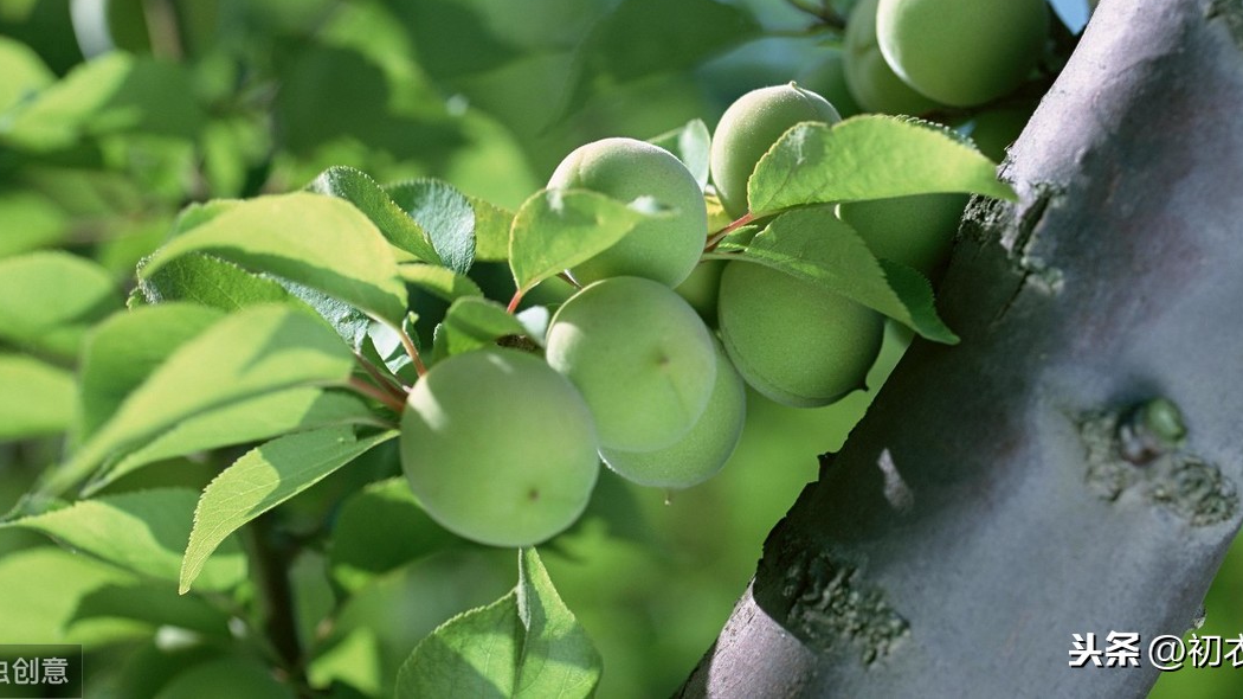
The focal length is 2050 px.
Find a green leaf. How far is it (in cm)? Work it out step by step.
Position in the image: (214, 379)
Edge pixels: (40, 487), (324, 325)
Size in pixels = √((324 - 40)² + (487 - 325)²) = 327 px
Actual size ≈ 4.3 cm
Depth = focal length × actual size / size in pixels = 2050 × 4.3 / 327 = 27.0 cm
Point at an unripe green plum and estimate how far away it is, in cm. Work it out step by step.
Position in the image: (498, 448)
Edge pixels: (424, 377), (574, 520)
Size in pixels = √((574 - 424)² + (520 - 377)²) = 207 px
Actual size ≈ 3.1 cm
Depth = focal length × actual size / size in pixels = 2050 × 3.1 / 207 = 30.7 cm
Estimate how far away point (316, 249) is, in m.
0.310
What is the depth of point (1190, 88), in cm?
32.5
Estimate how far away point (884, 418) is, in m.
0.335
